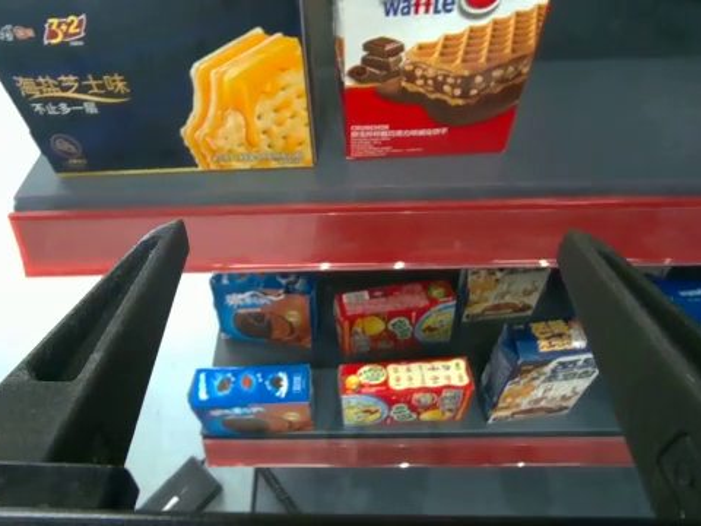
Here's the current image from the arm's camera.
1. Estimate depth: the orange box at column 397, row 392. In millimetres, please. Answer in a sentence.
The orange box at column 397, row 392 sits 531 mm from the camera.
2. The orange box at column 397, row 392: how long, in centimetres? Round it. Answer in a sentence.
At its longest, the orange box at column 397, row 392 measures roughly 14 cm.
